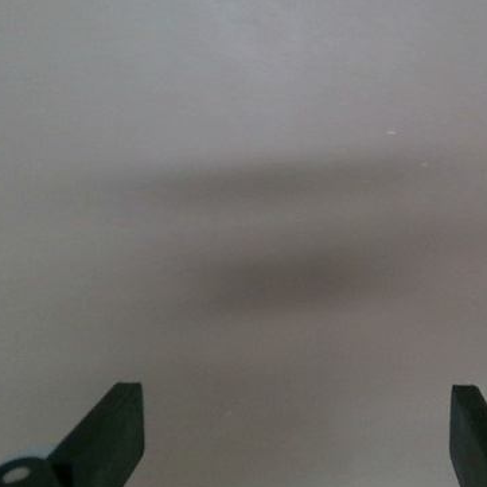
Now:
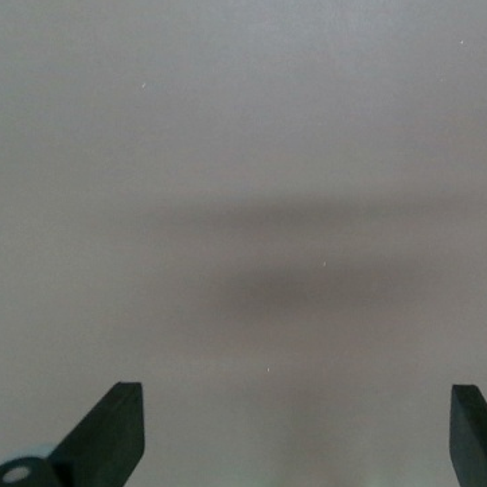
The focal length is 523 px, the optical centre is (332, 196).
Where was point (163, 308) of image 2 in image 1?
out of view
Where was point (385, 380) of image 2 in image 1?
out of view
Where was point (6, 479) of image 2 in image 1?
on the gripper
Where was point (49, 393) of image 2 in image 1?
out of view
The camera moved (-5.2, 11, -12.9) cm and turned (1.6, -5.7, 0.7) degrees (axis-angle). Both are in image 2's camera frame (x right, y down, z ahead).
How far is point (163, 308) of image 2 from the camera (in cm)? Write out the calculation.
Match in image 1: out of view, so can't triangulate
Depth ≈ 61.2 cm
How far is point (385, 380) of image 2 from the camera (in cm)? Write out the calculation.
Match in image 1: out of view, so can't triangulate
Depth ≈ 63.7 cm
